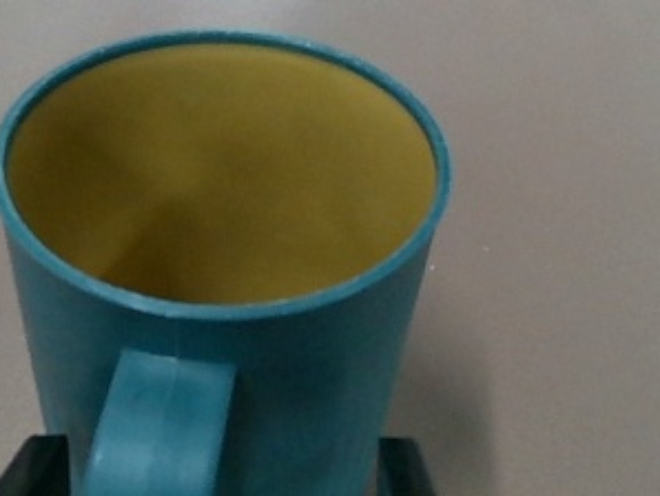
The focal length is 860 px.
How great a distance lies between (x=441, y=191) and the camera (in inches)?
5.89

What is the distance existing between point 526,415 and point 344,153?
99mm

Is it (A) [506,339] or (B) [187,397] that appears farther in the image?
(A) [506,339]

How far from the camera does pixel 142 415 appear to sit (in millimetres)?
124

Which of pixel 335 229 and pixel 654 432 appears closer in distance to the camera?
pixel 335 229

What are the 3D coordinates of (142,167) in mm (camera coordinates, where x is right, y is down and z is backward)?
(-41, -18, -187)

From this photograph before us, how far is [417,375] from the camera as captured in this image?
0.800 feet

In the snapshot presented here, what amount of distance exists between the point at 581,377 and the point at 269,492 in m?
0.122

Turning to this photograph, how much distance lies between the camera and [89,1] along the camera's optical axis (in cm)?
37.9

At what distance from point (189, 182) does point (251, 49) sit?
35 millimetres

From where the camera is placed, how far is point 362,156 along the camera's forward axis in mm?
179

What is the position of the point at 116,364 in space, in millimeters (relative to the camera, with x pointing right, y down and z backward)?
(-33, 18, -133)

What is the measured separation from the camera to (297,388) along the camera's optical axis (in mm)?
141

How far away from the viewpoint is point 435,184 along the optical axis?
15.4 cm

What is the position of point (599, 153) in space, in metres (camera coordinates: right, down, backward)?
(0.102, -0.036, -0.332)

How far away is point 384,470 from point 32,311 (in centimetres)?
6.5

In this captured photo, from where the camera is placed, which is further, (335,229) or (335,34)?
(335,34)

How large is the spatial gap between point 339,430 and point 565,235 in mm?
161

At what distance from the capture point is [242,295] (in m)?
0.213

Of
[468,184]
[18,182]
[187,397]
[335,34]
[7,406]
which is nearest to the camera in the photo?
[187,397]

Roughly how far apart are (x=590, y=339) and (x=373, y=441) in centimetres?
10.4

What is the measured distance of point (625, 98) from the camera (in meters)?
0.365

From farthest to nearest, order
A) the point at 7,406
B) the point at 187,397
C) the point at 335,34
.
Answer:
the point at 335,34 > the point at 7,406 > the point at 187,397
